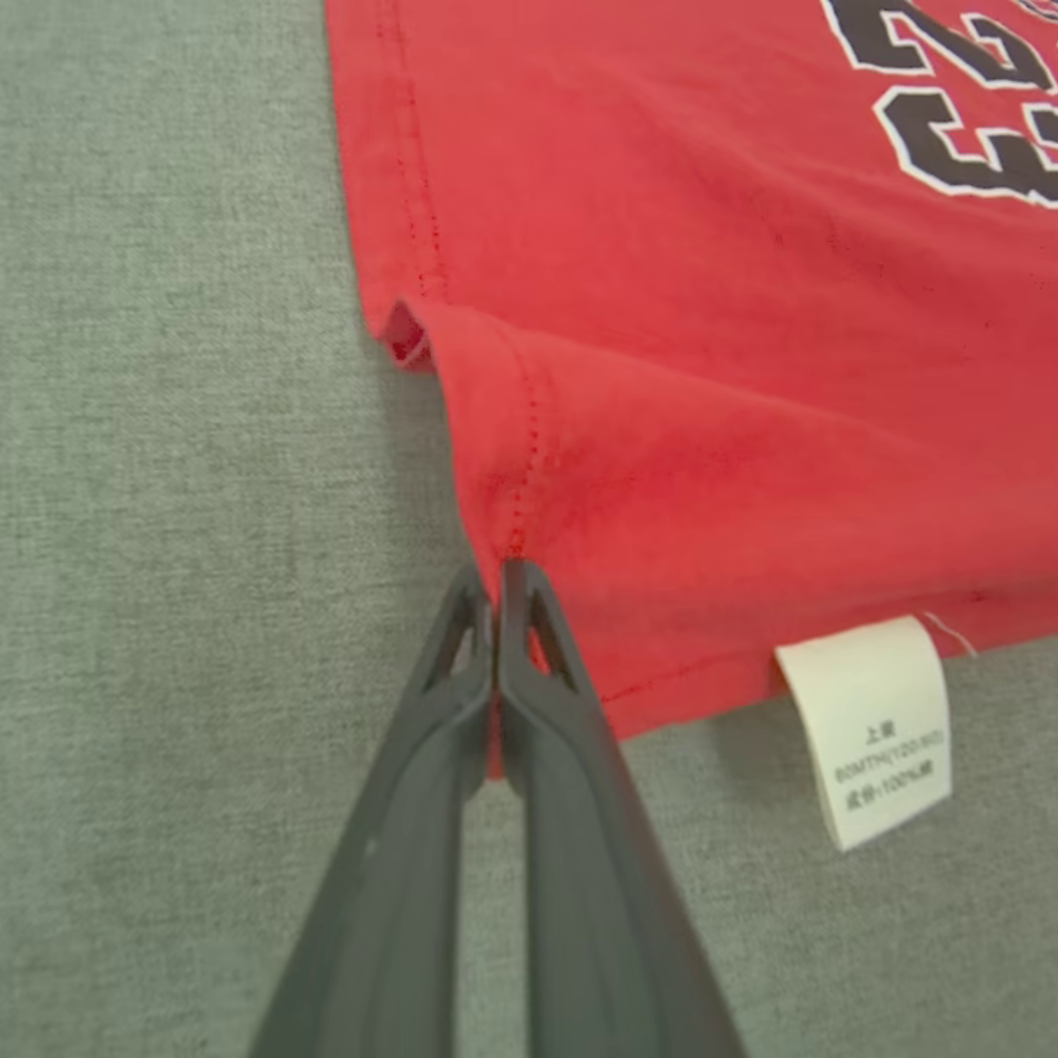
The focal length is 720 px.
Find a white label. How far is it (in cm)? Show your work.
Pixel: (870, 726)
Edge pixels: (850, 630), (906, 822)
Apparent size = sqrt((906 - 850)^2 + (822 - 630)^2) = 200 px
Actual size ≈ 3.1 cm
Depth = focal length * actual size / apparent size = 720 * 3.1 / 200 = 11.2 cm
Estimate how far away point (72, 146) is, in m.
0.14
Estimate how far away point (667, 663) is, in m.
0.12
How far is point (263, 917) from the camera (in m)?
0.11
